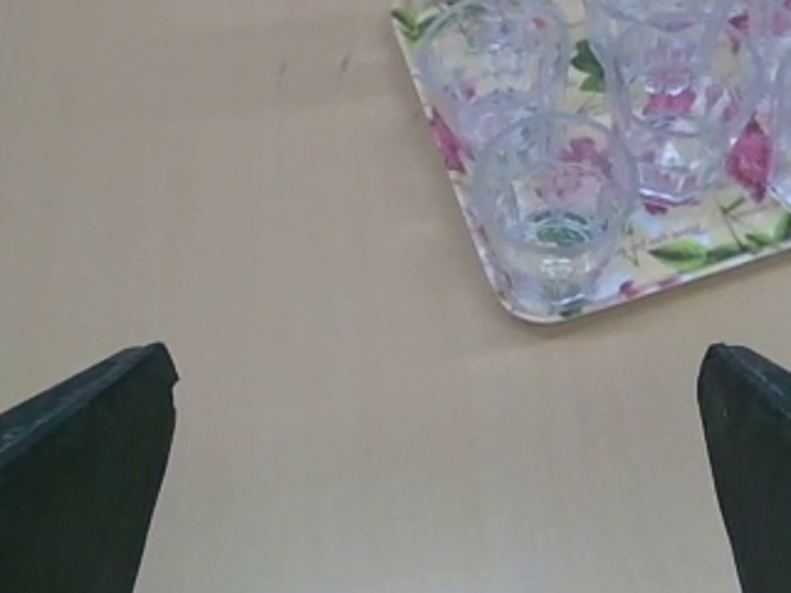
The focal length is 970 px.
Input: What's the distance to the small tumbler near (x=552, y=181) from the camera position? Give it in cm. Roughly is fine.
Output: 46 cm
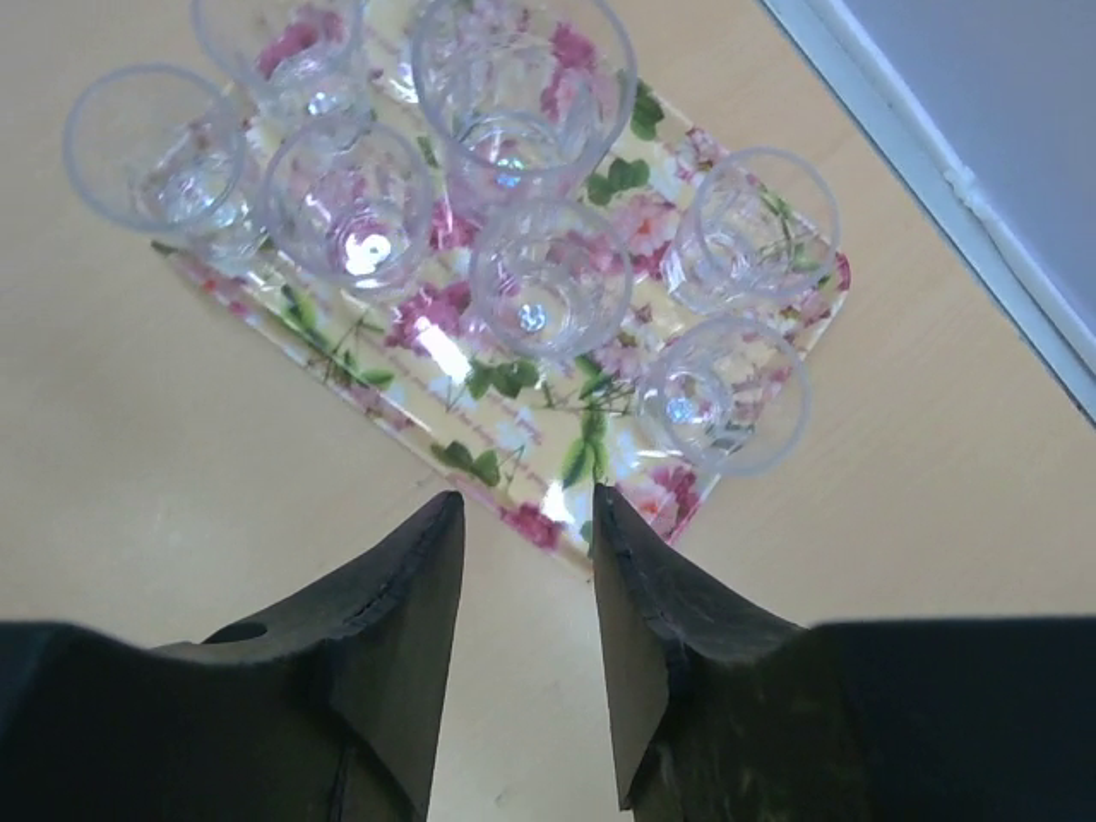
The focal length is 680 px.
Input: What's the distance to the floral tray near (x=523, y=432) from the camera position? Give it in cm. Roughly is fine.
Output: 33 cm
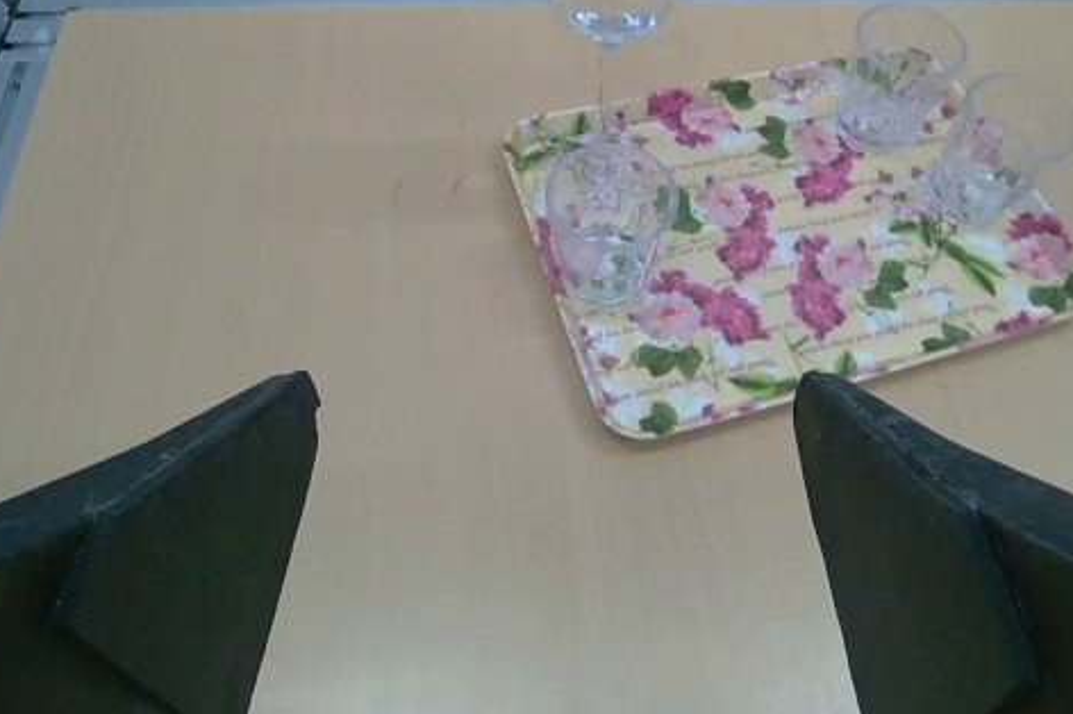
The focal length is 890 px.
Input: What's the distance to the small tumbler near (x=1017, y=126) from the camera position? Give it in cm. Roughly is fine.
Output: 50 cm
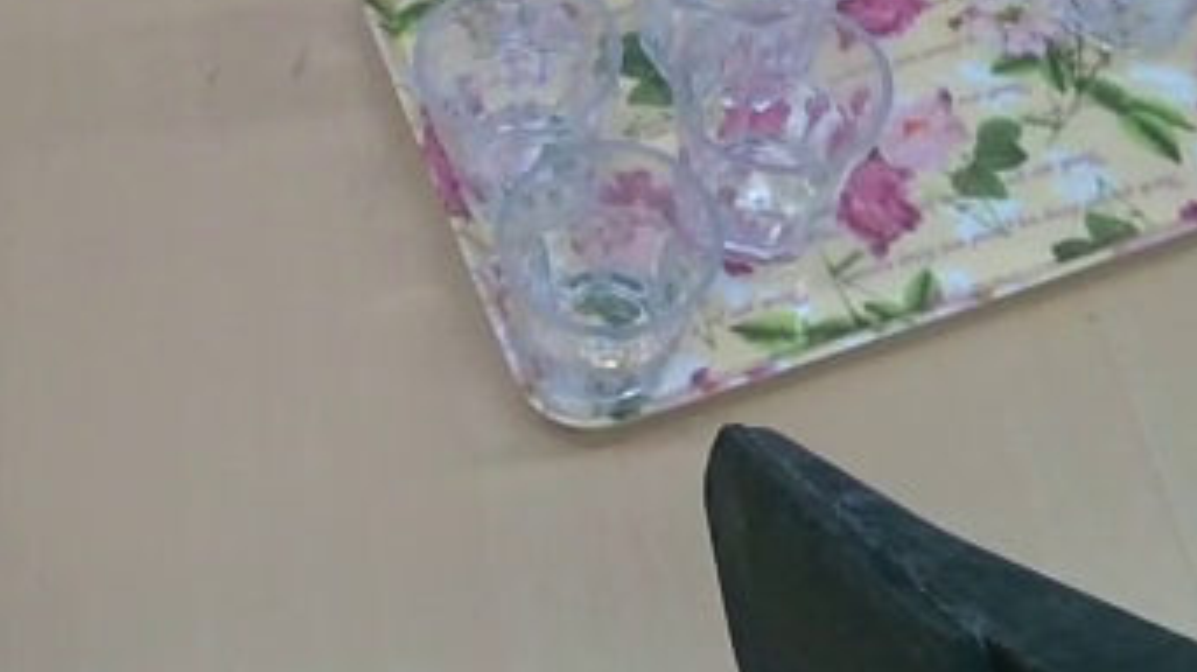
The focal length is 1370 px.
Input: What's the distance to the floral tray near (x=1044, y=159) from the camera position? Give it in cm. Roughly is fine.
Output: 46 cm
